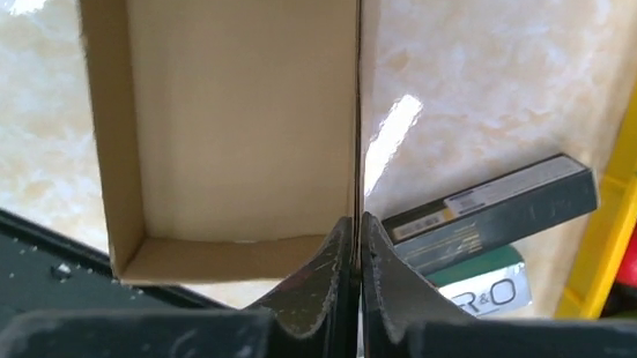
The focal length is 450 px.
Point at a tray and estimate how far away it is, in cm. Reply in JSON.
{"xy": [232, 89], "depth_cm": 37.1}
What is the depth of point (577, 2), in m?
0.392
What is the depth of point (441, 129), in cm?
40.8
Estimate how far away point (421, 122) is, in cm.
40.4
